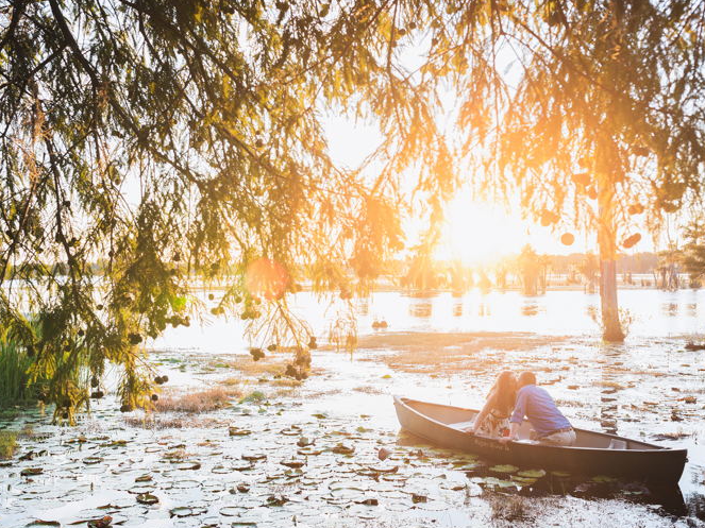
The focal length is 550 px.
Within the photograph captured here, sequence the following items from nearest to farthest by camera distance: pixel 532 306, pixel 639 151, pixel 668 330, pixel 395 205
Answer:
pixel 639 151 < pixel 395 205 < pixel 668 330 < pixel 532 306

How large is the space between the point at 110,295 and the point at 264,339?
1.14 metres

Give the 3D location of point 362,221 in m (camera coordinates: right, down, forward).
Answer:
(0.07, -0.30, 3.82)

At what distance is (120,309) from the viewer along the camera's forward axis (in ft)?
12.7

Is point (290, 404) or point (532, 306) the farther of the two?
point (532, 306)

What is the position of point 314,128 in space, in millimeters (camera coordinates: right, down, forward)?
(-298, -1059, 4274)

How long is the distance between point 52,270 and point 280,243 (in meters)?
1.76

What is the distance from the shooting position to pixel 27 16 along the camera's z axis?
14.6 feet

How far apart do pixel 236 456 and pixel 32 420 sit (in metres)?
4.84

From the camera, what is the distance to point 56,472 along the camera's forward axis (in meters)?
7.41

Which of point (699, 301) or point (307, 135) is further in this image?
point (699, 301)

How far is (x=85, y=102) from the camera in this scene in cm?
416

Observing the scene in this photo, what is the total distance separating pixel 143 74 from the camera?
168 inches

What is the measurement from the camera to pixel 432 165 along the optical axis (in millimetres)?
3884

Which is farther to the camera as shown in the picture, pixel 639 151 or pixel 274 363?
pixel 274 363

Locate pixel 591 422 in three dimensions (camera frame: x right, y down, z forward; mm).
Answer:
(4455, 2952, 10200)

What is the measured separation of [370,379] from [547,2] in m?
12.7

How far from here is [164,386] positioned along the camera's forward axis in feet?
46.6

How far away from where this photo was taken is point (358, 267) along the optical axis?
375 cm

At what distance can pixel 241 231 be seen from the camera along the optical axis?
154 inches

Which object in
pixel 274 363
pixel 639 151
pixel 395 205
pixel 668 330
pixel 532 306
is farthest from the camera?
pixel 532 306

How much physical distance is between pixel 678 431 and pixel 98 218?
9699mm

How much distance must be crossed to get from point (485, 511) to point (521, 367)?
11.5m
